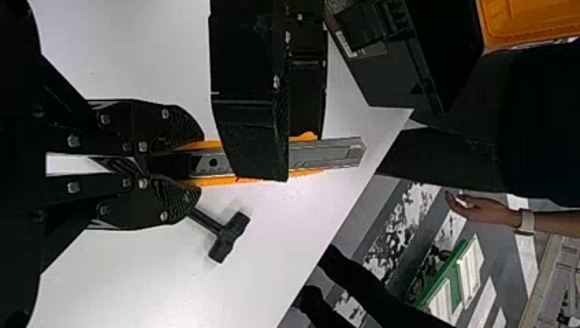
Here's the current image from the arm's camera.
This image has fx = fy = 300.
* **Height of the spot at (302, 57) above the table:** 182 mm
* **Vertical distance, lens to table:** 360 mm
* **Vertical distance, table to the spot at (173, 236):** 0 mm
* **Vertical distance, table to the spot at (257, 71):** 270 mm
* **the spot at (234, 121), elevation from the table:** 260 mm
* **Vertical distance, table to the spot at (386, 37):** 108 mm
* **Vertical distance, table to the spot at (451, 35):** 100 mm
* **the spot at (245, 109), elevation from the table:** 265 mm
